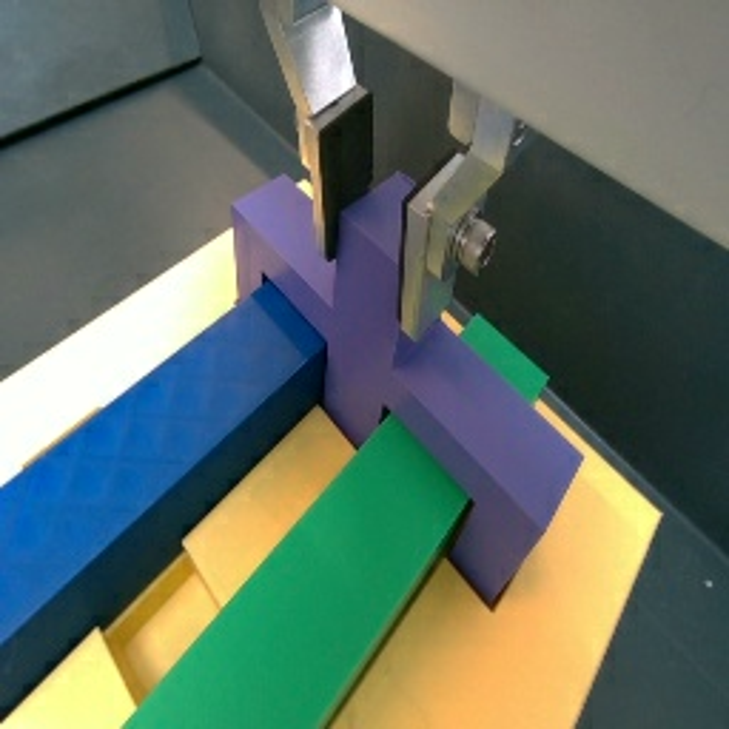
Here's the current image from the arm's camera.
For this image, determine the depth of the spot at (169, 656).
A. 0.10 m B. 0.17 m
B
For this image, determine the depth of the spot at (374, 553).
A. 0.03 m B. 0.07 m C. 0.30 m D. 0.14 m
D
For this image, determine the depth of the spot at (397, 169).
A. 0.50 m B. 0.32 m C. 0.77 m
B
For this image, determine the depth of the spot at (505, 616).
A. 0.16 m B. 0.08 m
A
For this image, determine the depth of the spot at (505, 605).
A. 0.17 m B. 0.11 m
A
